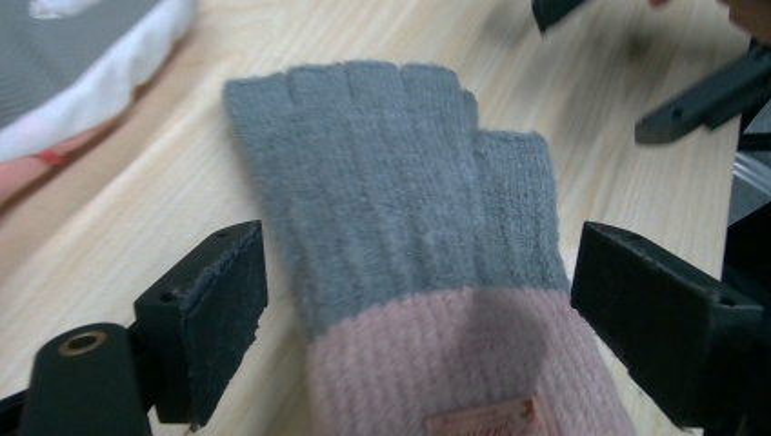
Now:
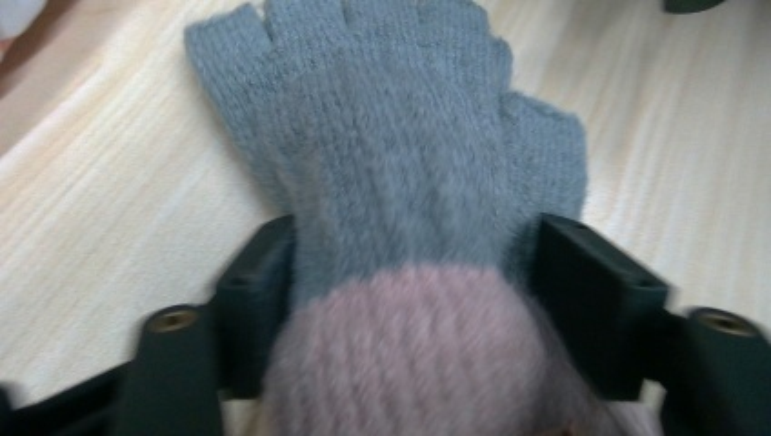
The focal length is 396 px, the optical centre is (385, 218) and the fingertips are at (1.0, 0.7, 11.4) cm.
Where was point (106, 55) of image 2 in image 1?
[196, 99]
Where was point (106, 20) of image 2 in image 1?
[196, 71]
